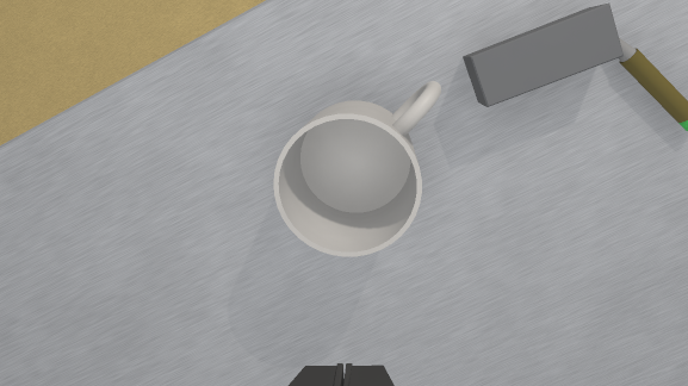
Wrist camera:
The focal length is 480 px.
How far is the block from the tool's pointing line, up or down, in the wrist camera image? Answer: 7.6 cm up
so is the block left of the tool tip or what
Write 1 for yes and 0 for no. Answer: 0
How far must you still advance to be level with the mug? Answer: ~24.1 cm
Does the marker appear on the left or right relative to the tool tip? Answer: right
Q: lateral offset of the point at (500, 375) from the end effector's fingertips. Answer: 10.4 cm to the right
by how far is the marker above or below the gripper axis in the wrist cam image Answer: 5.4 cm up
Along the approach axis, how far is the block ahead of the jaws? Answer: ~21.0 cm
